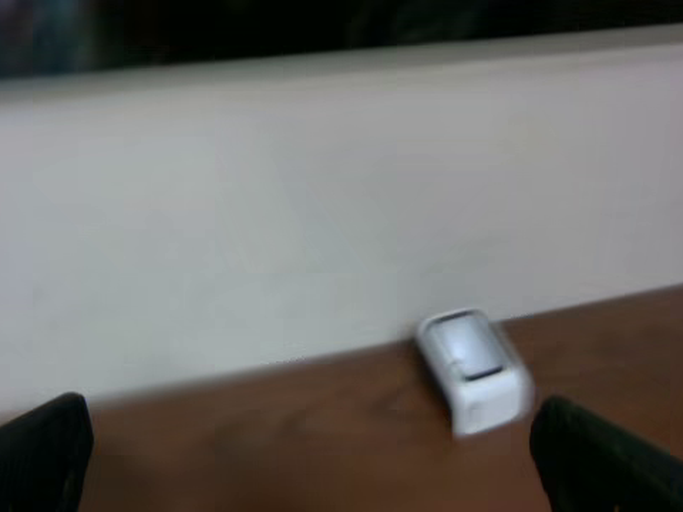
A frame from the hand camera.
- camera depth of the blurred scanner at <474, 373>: 53 centimeters
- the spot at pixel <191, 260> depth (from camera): 51 centimeters
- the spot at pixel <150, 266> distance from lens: 50 centimeters
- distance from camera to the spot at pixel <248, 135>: 47 centimeters
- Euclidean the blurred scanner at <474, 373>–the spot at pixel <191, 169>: 38 centimeters
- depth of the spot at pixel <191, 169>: 47 centimeters
